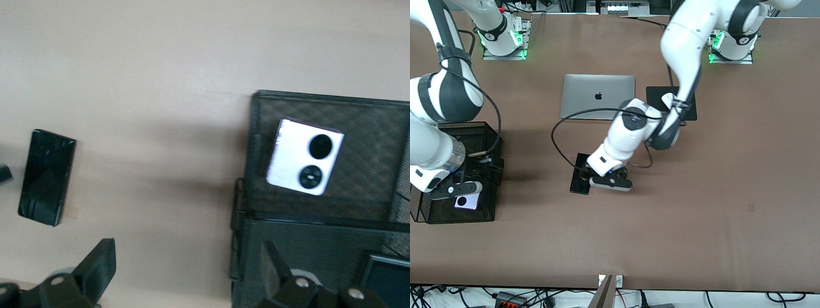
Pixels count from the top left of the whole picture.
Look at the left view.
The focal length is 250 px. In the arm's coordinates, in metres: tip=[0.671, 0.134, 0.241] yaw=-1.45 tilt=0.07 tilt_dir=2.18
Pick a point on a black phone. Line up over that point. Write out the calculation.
Black phone: at (46, 176)
Spot straight below the gripper: (208, 169)
Gap right in the picture ≈ -0.271 m
Gap up in the picture ≈ -0.012 m
Picture right, in the arm's axes = (cos(yaw), sin(yaw)) = (cos(-1.45), sin(-1.45)) = (0.121, -0.993)
Picture up, in the arm's axes = (-sin(yaw), cos(yaw)) = (0.993, 0.121)
Move = gap right × picture right + gap up × picture up = -0.271 × (0.121, -0.993) + (-0.012) × (0.993, 0.121) = (-0.045, 0.268) m
Goal = tip + move = (0.671, 0.134) + (-0.045, 0.268) = (0.626, 0.402) m
Length of the move = √((-0.045)² + 0.268²) = 0.272 m
Lined up before the move (within 0.02 m)? 0.272 ≥ 0.02, so no
